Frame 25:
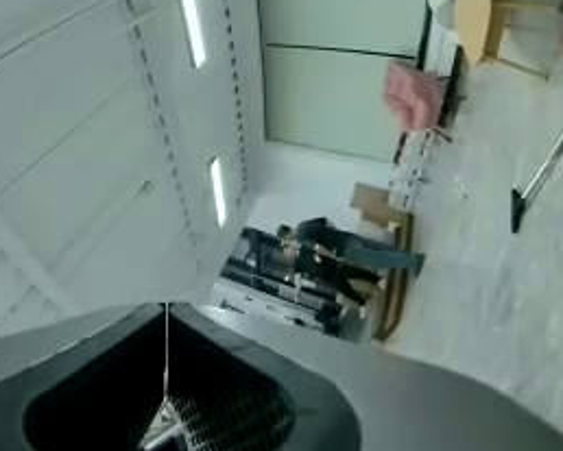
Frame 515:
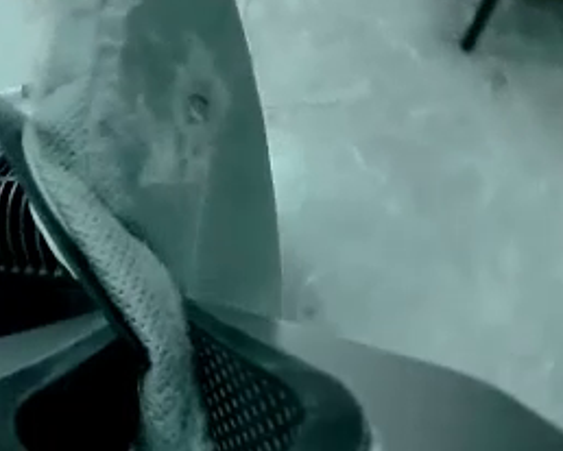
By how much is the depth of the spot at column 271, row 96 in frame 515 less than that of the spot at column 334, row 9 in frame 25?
3.16 m.

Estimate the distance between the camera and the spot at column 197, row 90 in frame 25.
3.49 m.

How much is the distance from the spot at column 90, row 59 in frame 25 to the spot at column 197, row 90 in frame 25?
1.71 m.

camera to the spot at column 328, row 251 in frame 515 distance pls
0.46 m.

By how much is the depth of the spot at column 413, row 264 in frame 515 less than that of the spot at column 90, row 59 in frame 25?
1.42 m.

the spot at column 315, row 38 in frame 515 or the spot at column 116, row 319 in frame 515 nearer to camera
The spot at column 116, row 319 in frame 515.

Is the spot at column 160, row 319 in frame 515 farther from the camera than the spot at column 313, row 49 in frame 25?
No.

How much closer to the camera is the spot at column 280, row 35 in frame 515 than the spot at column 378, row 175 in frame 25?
4.83 m.

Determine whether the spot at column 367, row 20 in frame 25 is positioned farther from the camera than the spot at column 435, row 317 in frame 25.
Yes.

